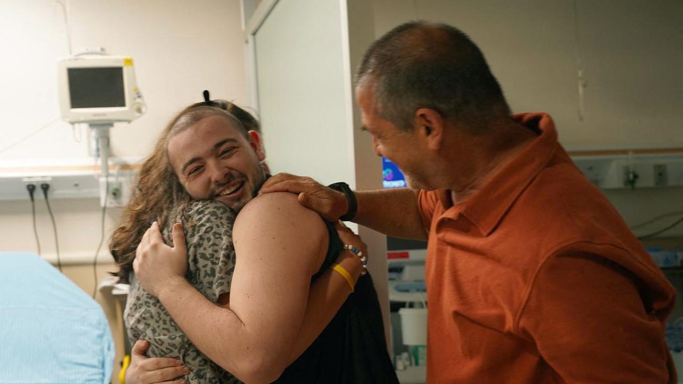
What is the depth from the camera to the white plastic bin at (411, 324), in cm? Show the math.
Opposite edges: (412, 308), (412, 346)
True size across the line of sight ≈ 13.8 cm
Size in the image = 346 - 308 = 38 px
Focal length ≈ 580 px
Distance = focal length * true size / size in the image = 580 * 13.8 / 38 = 210.6 cm
